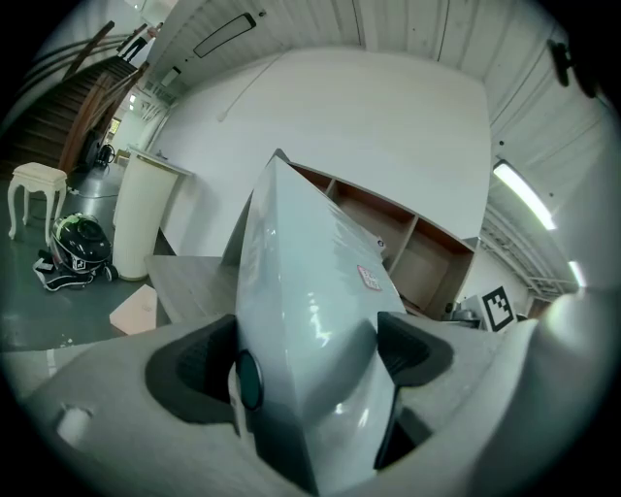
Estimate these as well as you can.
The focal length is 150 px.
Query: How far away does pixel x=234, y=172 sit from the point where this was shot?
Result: About 82.0 cm from the camera.
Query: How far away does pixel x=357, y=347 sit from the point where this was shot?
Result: About 7.8 cm from the camera.
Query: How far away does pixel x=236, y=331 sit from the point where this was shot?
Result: About 7.8 cm from the camera.
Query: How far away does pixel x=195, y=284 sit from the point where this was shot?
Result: About 41.0 cm from the camera.
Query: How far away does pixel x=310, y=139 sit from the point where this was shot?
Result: About 68.2 cm from the camera.
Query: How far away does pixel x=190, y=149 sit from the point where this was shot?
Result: About 103.9 cm from the camera.
